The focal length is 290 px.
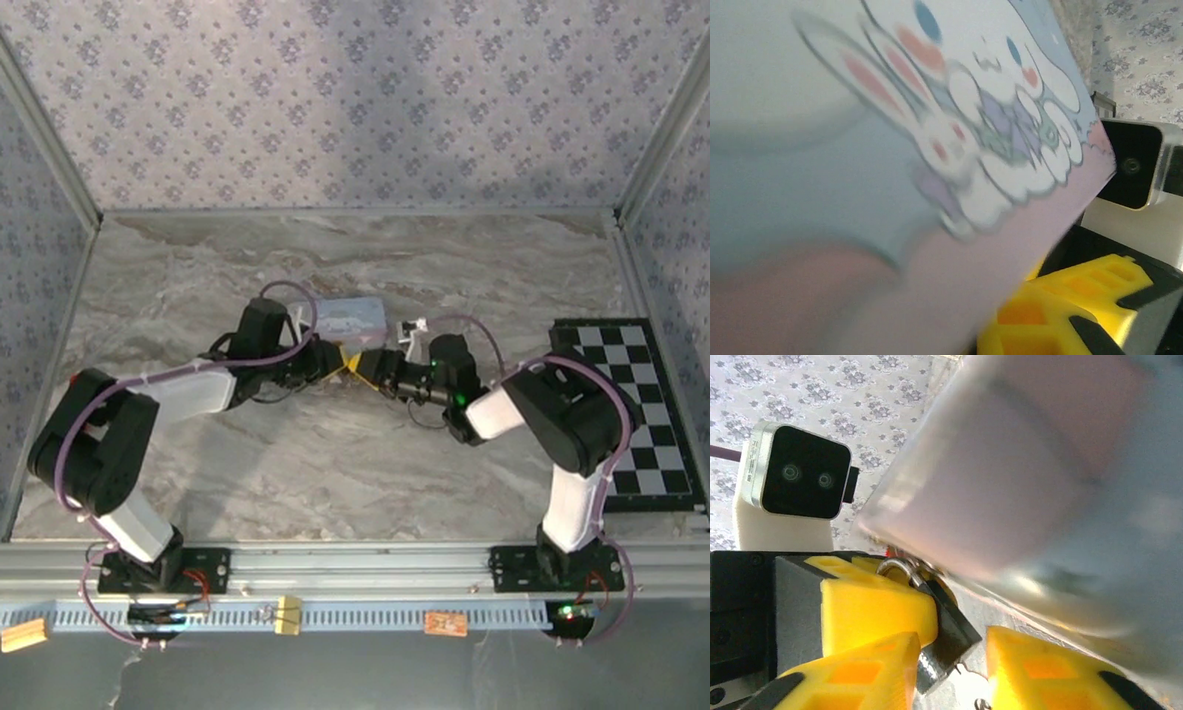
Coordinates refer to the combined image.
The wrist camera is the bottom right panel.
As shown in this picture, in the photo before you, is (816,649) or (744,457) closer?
(816,649)

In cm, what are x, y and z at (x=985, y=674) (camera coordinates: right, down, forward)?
(3.0, 11.3, 22.8)

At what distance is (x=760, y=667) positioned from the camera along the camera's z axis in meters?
0.126

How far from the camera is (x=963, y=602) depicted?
28.5 cm

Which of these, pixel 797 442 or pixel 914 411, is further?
pixel 914 411

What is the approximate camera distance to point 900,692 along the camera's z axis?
0.074 m

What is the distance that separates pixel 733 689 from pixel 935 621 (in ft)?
0.306

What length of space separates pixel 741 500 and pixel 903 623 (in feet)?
0.352

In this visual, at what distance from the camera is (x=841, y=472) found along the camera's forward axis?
15.8cm

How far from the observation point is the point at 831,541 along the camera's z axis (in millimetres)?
166

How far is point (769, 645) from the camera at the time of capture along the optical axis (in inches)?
4.75

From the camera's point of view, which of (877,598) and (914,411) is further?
(914,411)

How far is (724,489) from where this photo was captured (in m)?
0.574

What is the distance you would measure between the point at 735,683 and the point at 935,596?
0.095 m

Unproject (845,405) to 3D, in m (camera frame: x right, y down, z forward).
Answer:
(-0.226, -0.282, 0.635)

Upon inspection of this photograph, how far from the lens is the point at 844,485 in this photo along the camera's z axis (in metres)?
0.161

